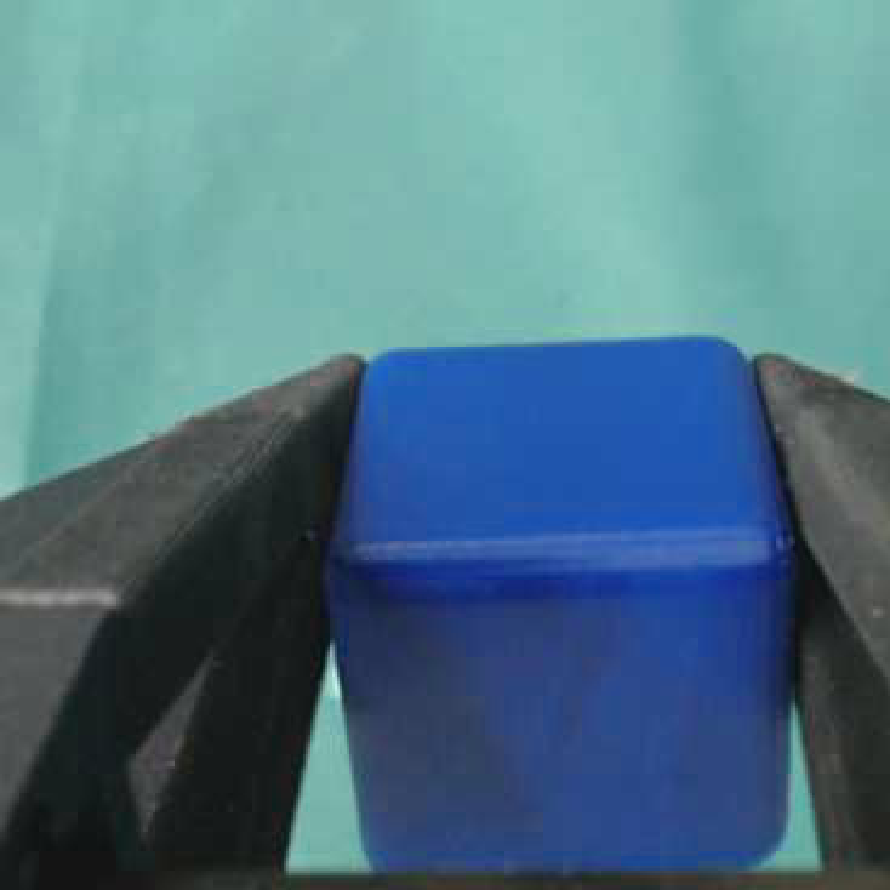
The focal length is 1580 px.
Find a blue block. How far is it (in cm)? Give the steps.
Pixel: (563, 551)
Endpoints: (331, 605), (789, 605)
Size in the image = 789 − 331 = 458 px
Physical size ≈ 3.6 cm
Distance = focal length × physical size / size in the image = 1580 × 3.6 / 458 = 12.4 cm
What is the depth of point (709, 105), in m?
0.40
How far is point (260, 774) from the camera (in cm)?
12.1
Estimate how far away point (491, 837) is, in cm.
13.4
